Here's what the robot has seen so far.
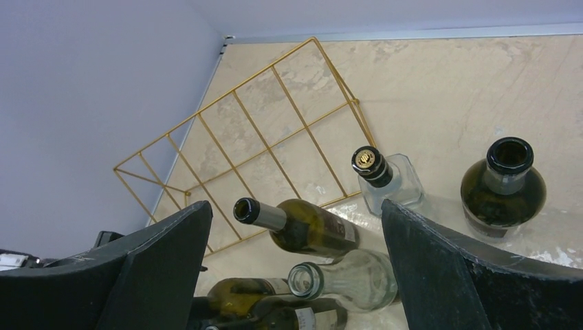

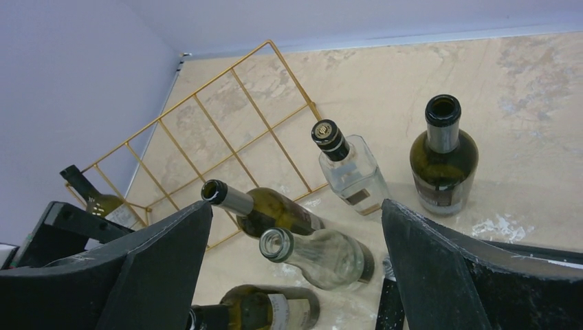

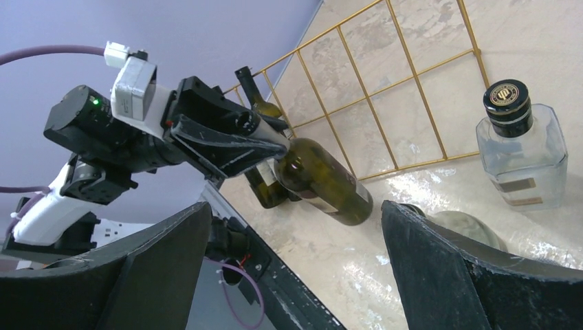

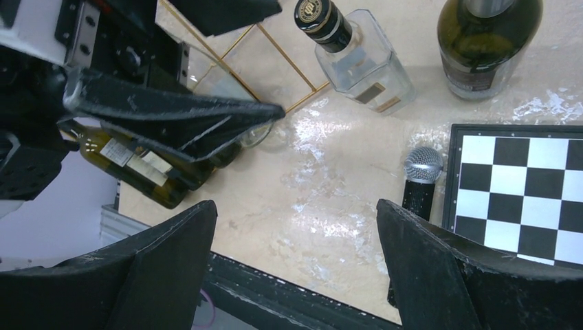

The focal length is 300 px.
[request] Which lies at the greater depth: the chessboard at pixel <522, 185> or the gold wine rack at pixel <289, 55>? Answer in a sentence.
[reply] Between the chessboard at pixel <522, 185> and the gold wine rack at pixel <289, 55>, the more distant from the lens is the gold wine rack.
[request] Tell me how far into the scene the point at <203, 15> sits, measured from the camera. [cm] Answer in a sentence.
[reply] The camera is separated from the point at <203, 15> by 23.7 centimetres.
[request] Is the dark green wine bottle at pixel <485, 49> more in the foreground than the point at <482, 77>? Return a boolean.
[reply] true
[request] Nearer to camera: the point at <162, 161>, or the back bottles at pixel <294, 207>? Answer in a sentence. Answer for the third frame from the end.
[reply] From the camera's viewpoint, the closer of the point at <162, 161> and the back bottles at pixel <294, 207> is the back bottles at pixel <294, 207>.
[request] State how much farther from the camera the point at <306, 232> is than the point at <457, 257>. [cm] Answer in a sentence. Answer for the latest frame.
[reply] Taking the point at <457, 257> as the reference, the point at <306, 232> is farther away by 45.6 centimetres.
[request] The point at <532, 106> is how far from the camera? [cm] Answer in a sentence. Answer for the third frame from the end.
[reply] Relative to the camera, the point at <532, 106> sits at a depth of 49.3 centimetres.
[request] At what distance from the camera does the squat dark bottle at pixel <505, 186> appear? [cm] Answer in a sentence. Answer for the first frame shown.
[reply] The squat dark bottle at pixel <505, 186> is at a depth of 24.6 centimetres.
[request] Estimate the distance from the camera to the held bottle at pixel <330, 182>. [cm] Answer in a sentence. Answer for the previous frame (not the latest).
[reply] The estimated depth of the held bottle at pixel <330, 182> from the camera is 40.5 centimetres.
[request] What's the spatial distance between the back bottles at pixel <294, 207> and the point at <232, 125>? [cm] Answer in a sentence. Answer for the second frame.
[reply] The distance from the back bottles at pixel <294, 207> to the point at <232, 125> is 39.4 centimetres.
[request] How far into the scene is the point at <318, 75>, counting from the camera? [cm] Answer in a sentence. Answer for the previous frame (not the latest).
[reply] Along the camera's viewing axis, the point at <318, 75> is 78.9 centimetres out.
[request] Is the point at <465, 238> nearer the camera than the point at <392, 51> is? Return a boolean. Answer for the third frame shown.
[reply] true
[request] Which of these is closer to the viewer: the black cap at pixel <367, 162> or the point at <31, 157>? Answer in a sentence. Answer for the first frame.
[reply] In the depth comparison of the black cap at pixel <367, 162> and the point at <31, 157>, the closer one is the black cap at pixel <367, 162>.
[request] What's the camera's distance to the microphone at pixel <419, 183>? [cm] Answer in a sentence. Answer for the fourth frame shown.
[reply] Looking through the camera, the microphone at pixel <419, 183> is about 40.2 centimetres away.
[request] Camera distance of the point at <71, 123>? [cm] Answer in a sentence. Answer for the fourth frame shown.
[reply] The point at <71, 123> appears at a camera distance of 53.1 centimetres.
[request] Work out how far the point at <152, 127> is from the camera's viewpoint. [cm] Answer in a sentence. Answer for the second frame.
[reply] From the lens, the point at <152, 127> is about 93.5 centimetres away.
